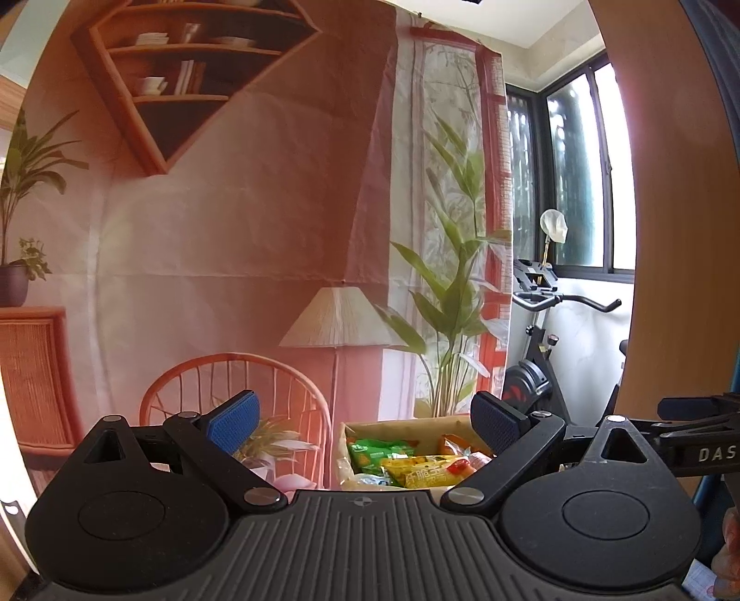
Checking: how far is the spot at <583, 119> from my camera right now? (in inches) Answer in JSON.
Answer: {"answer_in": 58.8}
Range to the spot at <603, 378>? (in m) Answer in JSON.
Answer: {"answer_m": 1.285}
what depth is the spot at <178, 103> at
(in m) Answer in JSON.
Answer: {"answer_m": 0.488}
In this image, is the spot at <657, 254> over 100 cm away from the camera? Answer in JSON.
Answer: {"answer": false}
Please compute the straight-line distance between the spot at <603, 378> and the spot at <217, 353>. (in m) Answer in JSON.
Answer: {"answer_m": 1.551}
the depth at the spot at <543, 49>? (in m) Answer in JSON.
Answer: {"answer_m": 1.474}
